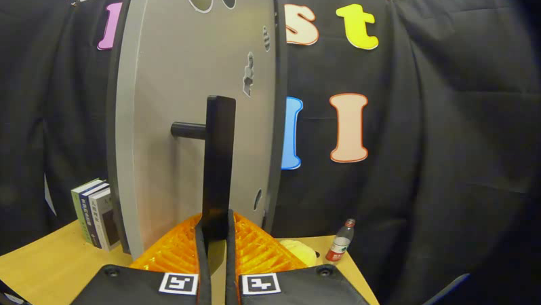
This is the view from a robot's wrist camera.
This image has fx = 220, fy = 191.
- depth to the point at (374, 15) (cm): 52.0
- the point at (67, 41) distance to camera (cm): 44.1
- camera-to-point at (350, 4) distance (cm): 50.7
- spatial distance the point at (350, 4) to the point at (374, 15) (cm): 9.1
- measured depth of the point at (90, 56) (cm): 47.2
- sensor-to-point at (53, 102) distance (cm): 48.3
